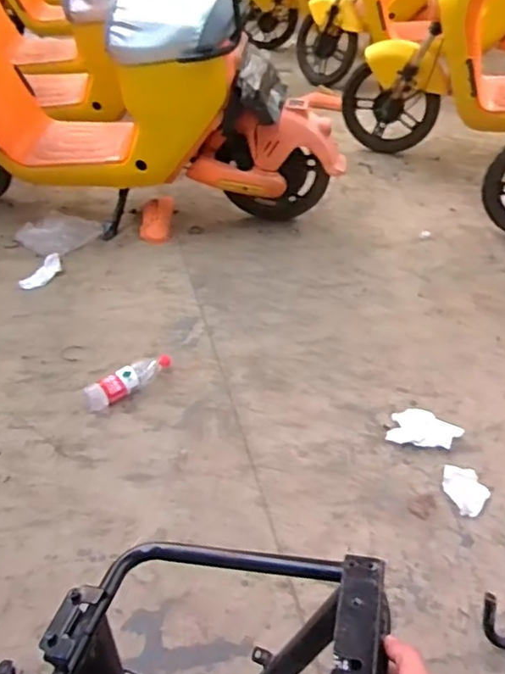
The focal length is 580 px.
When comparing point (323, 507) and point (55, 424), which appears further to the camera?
point (55, 424)

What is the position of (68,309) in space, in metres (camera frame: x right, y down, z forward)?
(-0.485, -0.072, 1.524)

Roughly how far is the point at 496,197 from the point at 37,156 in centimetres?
135.4

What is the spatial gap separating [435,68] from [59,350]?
5.139ft

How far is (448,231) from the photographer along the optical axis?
189.5 cm

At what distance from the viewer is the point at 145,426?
124.3cm

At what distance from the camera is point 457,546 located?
1.03m

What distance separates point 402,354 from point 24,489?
90.3cm

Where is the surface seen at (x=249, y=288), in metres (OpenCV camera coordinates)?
(-0.009, -0.131, 1.611)

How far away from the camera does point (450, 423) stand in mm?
1218

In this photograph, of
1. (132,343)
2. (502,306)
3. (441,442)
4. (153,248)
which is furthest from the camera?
(153,248)

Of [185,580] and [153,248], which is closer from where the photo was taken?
[185,580]

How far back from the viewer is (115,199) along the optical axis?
184.5 cm

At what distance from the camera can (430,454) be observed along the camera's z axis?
118.4 cm

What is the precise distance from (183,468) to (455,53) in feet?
5.45

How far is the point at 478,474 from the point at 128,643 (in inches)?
28.44

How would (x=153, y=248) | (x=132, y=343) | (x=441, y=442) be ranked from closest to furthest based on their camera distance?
(x=441, y=442) < (x=132, y=343) < (x=153, y=248)

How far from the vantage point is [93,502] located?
107.1 cm

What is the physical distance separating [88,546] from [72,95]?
167.6cm

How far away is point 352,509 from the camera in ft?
3.56

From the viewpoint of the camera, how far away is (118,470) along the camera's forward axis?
115.3cm

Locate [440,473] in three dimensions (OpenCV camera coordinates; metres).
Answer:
(0.372, 0.272, 1.152)
